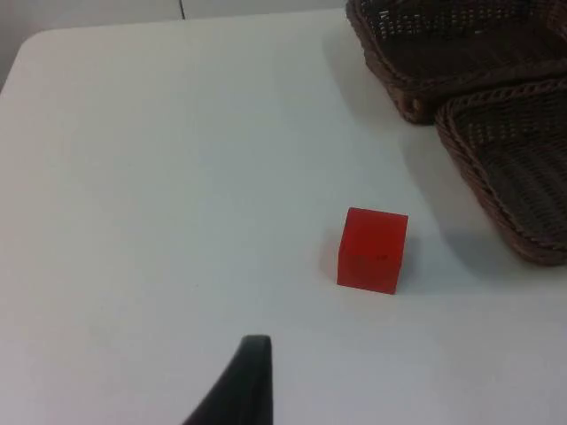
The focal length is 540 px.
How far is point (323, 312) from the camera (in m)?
0.445
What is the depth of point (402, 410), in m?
0.392
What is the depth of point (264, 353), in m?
0.127
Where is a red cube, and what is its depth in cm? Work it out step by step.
Location: (372, 249)
Endpoints: (364, 290), (378, 210)
Apparent size = sqrt((378 - 364)**2 + (290 - 210)**2) = 81 px
Real size ~ 6.7 cm
Depth = focal length * real size / apparent size = 540 * 6.7 / 81 = 44.7 cm
